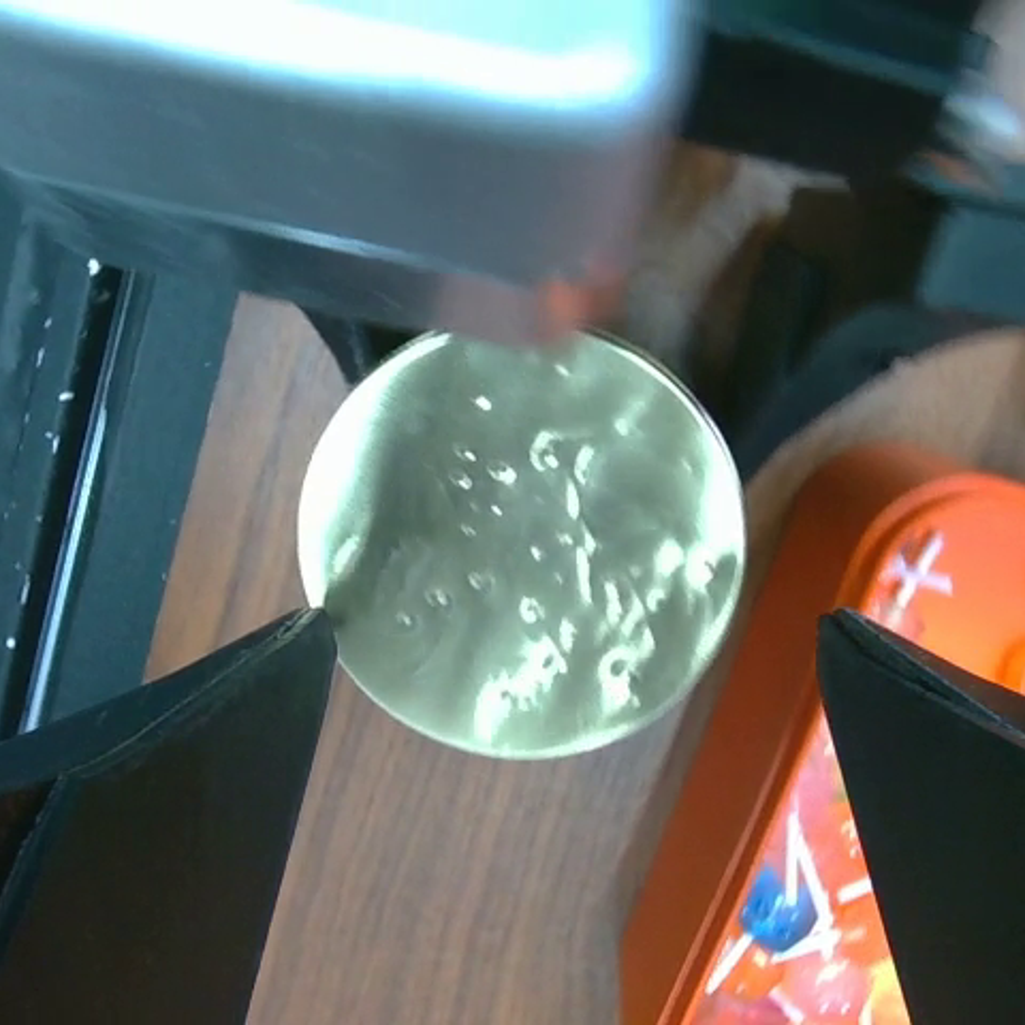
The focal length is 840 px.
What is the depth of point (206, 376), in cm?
21.8
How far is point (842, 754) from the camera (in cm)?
13.5
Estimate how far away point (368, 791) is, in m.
0.24
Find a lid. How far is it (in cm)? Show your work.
Pixel: (522, 541)
Edge pixels: (297, 546), (744, 546)
Apparent size = 744 - 297 = 447 px
Real size: about 8.1 cm
Depth = focal length * real size / apparent size = 840 * 8.1 / 447 = 15.2 cm
